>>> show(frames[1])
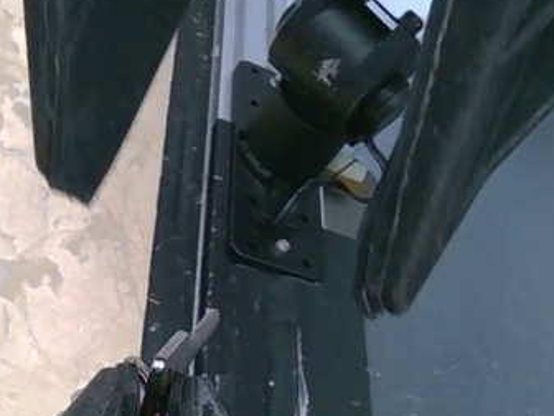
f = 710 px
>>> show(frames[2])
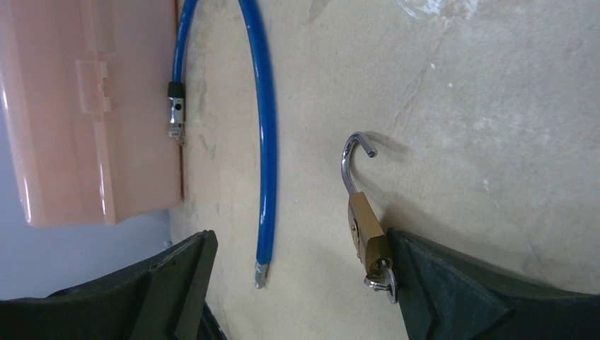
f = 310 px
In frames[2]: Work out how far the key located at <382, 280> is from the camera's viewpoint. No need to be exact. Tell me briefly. I'd estimate 14cm.
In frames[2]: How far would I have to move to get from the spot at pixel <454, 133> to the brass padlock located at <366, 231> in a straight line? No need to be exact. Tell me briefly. About 6cm.
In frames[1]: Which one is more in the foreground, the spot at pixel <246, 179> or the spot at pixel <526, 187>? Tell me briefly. Should be the spot at pixel <246, 179>.
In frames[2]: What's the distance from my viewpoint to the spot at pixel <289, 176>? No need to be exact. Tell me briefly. It's about 24cm away.
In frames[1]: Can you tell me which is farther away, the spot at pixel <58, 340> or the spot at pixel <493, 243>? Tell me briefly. The spot at pixel <493, 243>, it's more distant.
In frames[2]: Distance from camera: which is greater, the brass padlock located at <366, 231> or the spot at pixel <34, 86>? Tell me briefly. The spot at pixel <34, 86> is farther.
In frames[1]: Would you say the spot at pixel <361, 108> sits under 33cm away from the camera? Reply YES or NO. NO.
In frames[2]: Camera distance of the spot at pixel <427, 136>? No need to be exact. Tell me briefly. The camera is 14cm from the spot at pixel <427, 136>.
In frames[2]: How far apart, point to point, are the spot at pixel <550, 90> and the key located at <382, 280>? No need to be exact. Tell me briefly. Estimated: 10cm.
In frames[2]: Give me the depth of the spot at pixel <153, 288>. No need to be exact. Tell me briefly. It's about 8cm away.
